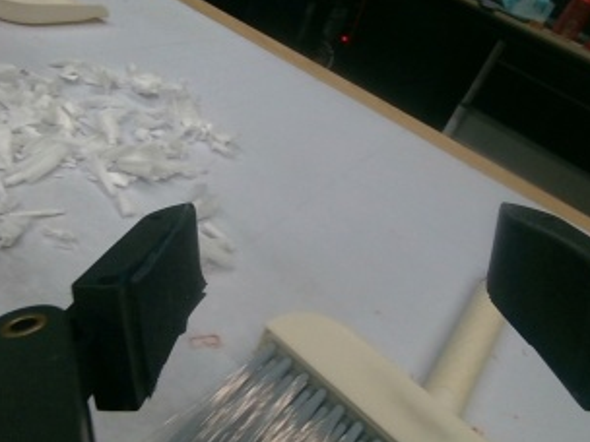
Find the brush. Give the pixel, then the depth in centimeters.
(358, 378), 17.8 cm

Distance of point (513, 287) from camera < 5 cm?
No.

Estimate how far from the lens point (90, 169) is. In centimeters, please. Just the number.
26.1

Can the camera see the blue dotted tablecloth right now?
No.

